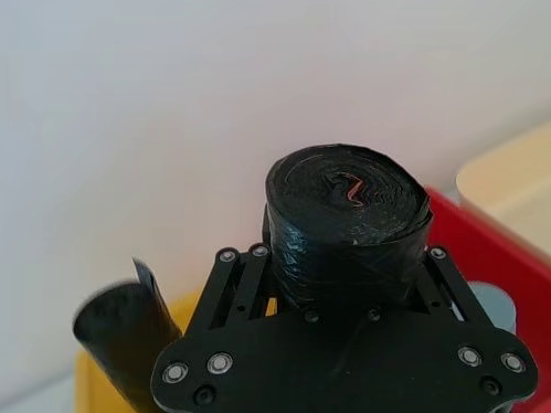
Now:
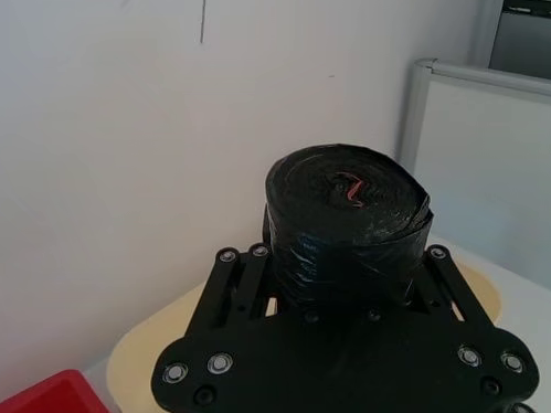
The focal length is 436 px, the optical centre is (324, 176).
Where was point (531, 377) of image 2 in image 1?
on the gripper
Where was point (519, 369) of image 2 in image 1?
on the gripper
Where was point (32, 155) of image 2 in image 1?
out of view
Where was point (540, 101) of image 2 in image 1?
out of view
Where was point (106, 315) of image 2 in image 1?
[417, 130]
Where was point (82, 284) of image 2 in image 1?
[404, 96]
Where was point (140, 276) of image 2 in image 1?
[443, 100]
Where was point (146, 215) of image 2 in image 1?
[453, 39]
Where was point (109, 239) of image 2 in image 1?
[426, 57]
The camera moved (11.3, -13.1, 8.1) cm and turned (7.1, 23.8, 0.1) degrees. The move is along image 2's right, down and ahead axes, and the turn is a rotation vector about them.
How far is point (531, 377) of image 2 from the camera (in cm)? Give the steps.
Match in image 1: it moves with the camera, so can't triangulate
Depth by eye ≈ 10.5 cm
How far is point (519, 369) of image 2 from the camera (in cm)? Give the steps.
Match in image 1: it moves with the camera, so can't triangulate
Depth by eye ≈ 10.7 cm
